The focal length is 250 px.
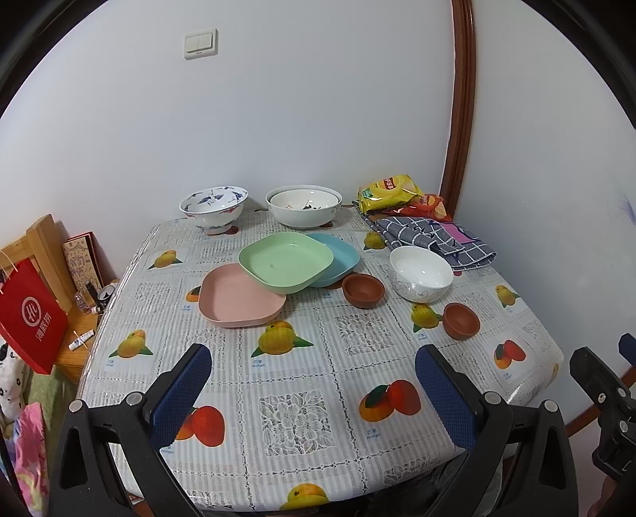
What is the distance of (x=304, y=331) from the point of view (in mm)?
358

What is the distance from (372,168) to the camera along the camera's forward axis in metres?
0.699

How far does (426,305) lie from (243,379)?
33.1cm

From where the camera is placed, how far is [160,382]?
7.3 centimetres

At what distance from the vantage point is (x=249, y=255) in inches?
16.62

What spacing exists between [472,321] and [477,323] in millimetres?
13

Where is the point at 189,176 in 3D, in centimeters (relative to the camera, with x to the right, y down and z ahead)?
(-35.9, -28.7, 59.6)

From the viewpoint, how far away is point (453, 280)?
1.524ft

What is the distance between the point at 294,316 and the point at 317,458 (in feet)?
0.714

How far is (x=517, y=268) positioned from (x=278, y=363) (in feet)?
2.284

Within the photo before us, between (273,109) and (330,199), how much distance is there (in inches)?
11.99

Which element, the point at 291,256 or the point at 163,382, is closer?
the point at 163,382

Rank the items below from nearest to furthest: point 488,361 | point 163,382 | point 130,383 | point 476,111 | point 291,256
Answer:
1. point 163,382
2. point 130,383
3. point 488,361
4. point 291,256
5. point 476,111

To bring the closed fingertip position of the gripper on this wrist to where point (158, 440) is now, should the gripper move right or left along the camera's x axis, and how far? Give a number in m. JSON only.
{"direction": "left", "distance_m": 0.052}

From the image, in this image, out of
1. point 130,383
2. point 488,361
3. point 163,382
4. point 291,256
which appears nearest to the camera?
point 163,382

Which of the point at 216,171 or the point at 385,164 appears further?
the point at 385,164

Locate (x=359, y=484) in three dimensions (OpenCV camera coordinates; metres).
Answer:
(0.049, 0.223, 0.187)

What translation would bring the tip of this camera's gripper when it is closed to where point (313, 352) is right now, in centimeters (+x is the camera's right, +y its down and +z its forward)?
(-0.1, 7.0, 20.0)

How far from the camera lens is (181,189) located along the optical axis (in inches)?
24.12

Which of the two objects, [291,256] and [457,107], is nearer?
[291,256]

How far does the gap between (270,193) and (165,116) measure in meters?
0.395

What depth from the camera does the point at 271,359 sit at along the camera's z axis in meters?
0.315

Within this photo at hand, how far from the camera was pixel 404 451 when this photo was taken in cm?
21.6

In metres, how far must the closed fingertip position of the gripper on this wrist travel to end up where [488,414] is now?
0.095

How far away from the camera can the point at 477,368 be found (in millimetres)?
298

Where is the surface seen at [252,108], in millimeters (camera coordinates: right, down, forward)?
(-166, -449, 526)

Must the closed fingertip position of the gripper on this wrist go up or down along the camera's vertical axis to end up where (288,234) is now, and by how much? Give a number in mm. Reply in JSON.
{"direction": "up", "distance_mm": 114}
